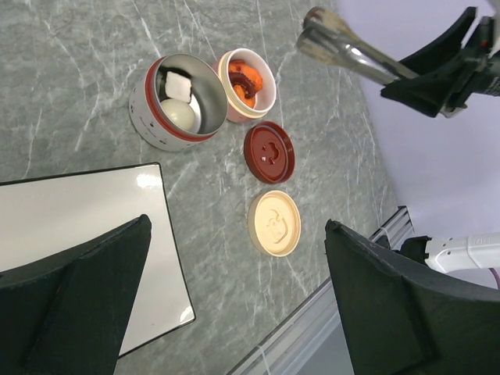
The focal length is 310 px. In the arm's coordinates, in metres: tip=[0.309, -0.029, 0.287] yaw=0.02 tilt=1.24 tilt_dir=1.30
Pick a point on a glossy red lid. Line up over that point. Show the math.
Glossy red lid: pixel (269, 155)
Spot straight below the gripper: (92, 249)
Offset right in the picture ≈ 0.286 m
Offset up in the picture ≈ 0.187 m
Picture right, in the arm's axes = (cos(yaw), sin(yaw)) = (cos(0.02), sin(0.02)) = (1.000, 0.020)
Picture up, in the arm's axes = (-sin(yaw), cos(yaw)) = (-0.020, 1.000)
Move = offset right × picture right + offset up × picture up = 0.286 × (1.000, 0.020) + 0.187 × (-0.020, 1.000) = (0.282, 0.193) m
Target = tip + move = (0.309, -0.029) + (0.282, 0.193) = (0.591, 0.164) m
Distance to move = √(0.282² + 0.193²) = 0.342 m
Lined up before the move (within 0.02 m)? 0.342 ≥ 0.02, so no
